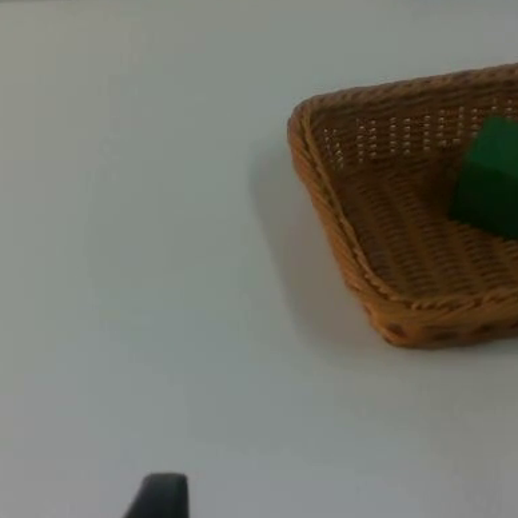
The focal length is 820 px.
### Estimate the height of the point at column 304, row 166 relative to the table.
Its height is 65 mm.

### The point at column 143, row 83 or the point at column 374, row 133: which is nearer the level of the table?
It's the point at column 143, row 83.

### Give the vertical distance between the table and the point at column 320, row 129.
It's 53 mm up.

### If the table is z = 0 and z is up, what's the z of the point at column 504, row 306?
Its height is 64 mm.

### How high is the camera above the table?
The camera is at 393 mm.

